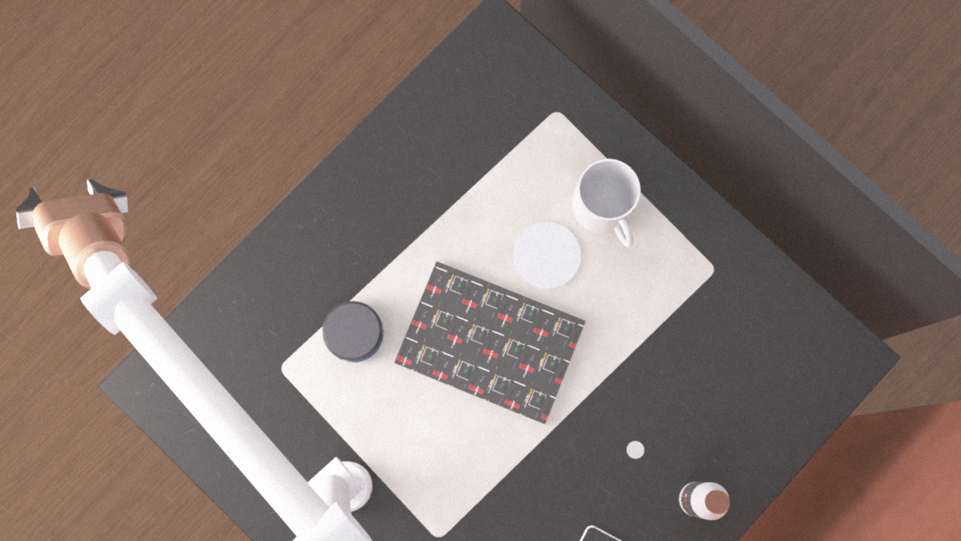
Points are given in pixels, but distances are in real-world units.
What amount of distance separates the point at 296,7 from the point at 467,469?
1.371 metres

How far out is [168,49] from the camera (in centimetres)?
268.8

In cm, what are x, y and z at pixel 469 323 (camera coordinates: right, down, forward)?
(-1.6, 7.6, 173.9)

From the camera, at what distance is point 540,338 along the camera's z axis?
173.7 centimetres

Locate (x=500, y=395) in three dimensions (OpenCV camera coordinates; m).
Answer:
(0.028, 0.177, 1.723)

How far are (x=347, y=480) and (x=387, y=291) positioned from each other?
345 millimetres

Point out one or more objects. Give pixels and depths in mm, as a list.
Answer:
- coaster [546, 255]: 1763 mm
- can [353, 331]: 1712 mm

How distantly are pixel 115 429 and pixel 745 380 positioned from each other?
141.4cm

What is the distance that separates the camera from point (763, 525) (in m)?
2.136

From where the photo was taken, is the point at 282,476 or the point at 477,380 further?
the point at 477,380

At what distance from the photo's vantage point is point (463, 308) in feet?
5.718

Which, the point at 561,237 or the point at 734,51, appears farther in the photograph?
the point at 734,51

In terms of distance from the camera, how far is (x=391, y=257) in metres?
1.766

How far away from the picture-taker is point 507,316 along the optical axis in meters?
1.741

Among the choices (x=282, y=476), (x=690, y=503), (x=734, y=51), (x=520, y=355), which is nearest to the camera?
(x=282, y=476)

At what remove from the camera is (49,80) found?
267.4 centimetres

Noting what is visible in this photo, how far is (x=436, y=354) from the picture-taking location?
68.18 inches

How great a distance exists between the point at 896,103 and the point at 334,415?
1.580m
